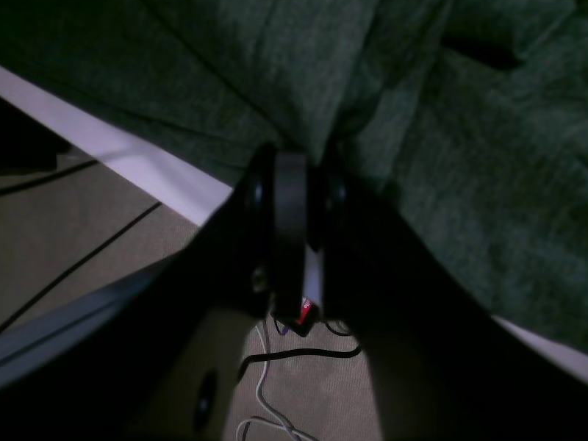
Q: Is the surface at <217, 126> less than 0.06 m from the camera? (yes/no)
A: No
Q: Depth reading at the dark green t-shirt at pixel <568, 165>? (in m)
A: 0.103
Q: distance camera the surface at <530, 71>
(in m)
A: 0.103
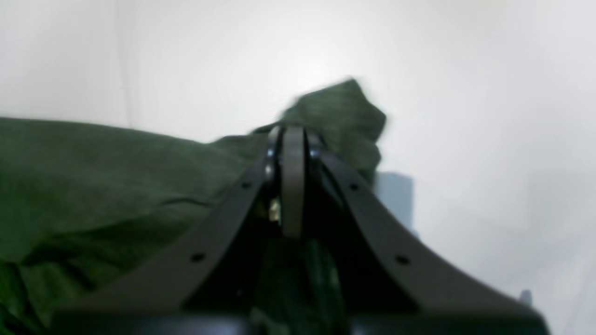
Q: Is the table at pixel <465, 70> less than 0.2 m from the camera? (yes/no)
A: Yes
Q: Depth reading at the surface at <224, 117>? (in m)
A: 0.143
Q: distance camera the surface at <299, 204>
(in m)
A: 0.093
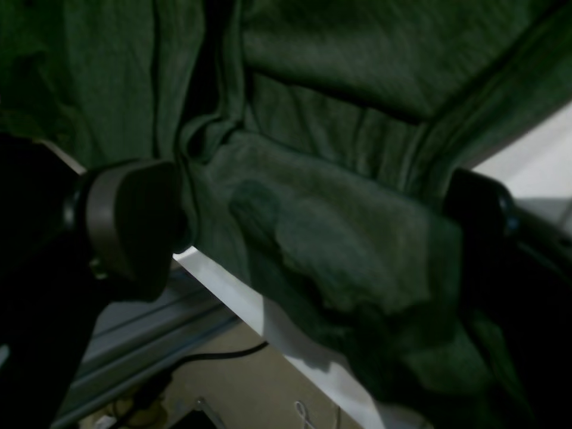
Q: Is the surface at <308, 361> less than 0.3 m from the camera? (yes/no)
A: Yes
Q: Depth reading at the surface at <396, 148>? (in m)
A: 0.090
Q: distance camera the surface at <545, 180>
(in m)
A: 0.082
